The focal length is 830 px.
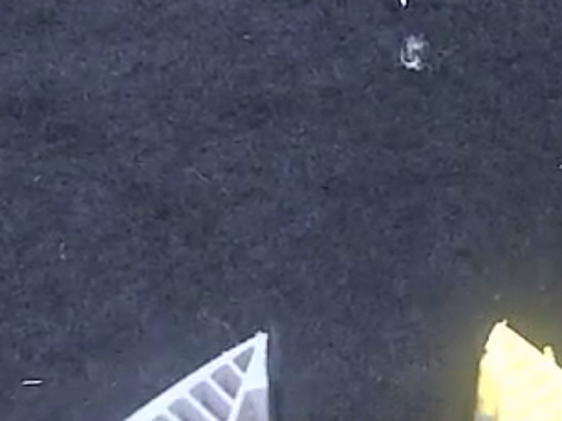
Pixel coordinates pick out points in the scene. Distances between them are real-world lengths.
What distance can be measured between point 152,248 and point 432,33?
90 mm

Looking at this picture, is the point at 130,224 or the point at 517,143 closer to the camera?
the point at 130,224

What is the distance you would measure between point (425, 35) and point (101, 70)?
0.260ft

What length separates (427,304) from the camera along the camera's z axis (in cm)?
18.5

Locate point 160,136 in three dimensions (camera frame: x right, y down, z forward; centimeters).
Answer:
(-2.6, -1.6, 18.2)

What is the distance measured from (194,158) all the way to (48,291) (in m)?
0.04

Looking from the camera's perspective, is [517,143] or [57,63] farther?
[517,143]

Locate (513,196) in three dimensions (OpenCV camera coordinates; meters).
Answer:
(0.057, -0.003, 0.199)

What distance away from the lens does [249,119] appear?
0.19 metres

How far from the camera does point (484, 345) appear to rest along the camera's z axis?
184 mm

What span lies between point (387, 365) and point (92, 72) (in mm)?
89

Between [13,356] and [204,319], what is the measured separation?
0.04 m

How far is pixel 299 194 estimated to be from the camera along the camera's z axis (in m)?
0.19

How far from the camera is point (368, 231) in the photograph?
0.614 feet

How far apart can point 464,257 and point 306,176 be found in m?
0.04

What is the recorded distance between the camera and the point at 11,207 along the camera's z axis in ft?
0.56

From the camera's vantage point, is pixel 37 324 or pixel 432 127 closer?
pixel 37 324

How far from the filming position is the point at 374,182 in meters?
0.19

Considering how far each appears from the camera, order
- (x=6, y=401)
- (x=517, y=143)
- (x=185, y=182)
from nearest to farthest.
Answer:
1. (x=6, y=401)
2. (x=185, y=182)
3. (x=517, y=143)

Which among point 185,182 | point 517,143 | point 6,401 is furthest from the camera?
point 517,143

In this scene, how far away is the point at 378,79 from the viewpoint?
20.0cm

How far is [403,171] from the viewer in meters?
0.19

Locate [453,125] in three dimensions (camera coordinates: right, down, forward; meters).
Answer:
(0.042, -0.021, 0.202)
